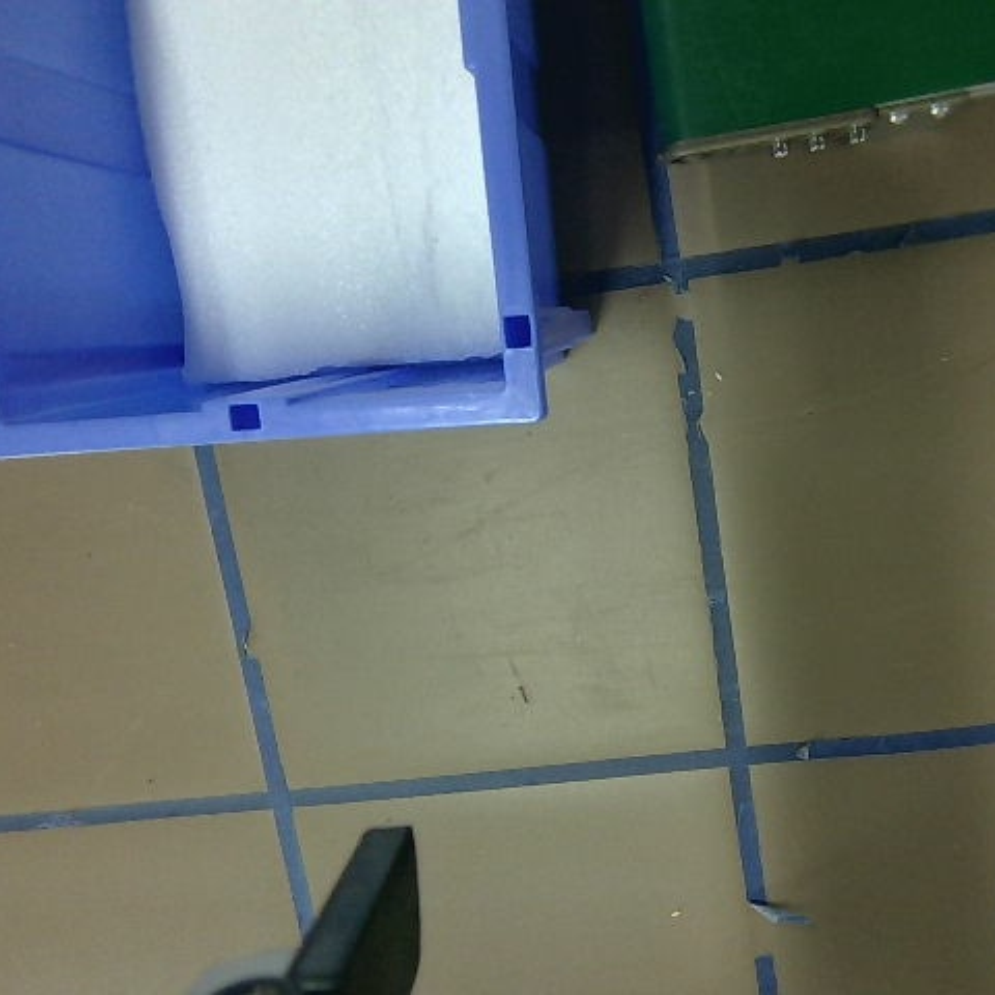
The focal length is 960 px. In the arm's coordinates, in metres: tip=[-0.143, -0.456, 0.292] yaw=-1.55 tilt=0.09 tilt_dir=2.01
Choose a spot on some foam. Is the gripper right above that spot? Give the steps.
Foam: at (311, 125)
Where the gripper would land: (707, 529)
Offset right in the picture ≈ -0.160 m
Offset up in the picture ≈ 0.179 m
Picture right, in the arm's axes = (cos(yaw), sin(yaw)) = (cos(-1.55), sin(-1.55)) = (0.021, -1.000)
Picture up, in the arm's axes = (-sin(yaw), cos(yaw)) = (1.000, 0.021)
Move = offset right × picture right + offset up × picture up = -0.160 × (0.021, -1.000) + 0.179 × (1.000, 0.021) = (0.176, 0.164) m
New position = tip + move = (-0.143, -0.456) + (0.176, 0.164) = (0.033, -0.292) m
Distance to move = √(0.176² + 0.164²) = 0.241 m
Lined up (within 0.02 m)? 0.241 ≥ 0.02, so no
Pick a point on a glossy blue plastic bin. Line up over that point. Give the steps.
Glossy blue plastic bin: at (71, 326)
Where the gripper would land: (707, 529)
Offset right in the picture ≈ -0.236 m
Offset up in the picture ≈ 0.098 m
Picture right, in the arm's axes = (cos(yaw), sin(yaw)) = (cos(-1.55), sin(-1.55)) = (0.021, -1.000)
Picture up, in the arm's axes = (-sin(yaw), cos(yaw)) = (1.000, 0.021)
Move = offset right × picture right + offset up × picture up = -0.236 × (0.021, -1.000) + 0.098 × (1.000, 0.021) = (0.093, 0.238) m
New position = tip + move = (-0.143, -0.456) + (0.093, 0.238) = (-0.050, -0.218) m
Distance to move = √(0.093² + 0.238²) = 0.256 m
Lined up to begin with (within 0.02 m)? 0.256 ≥ 0.02, so no
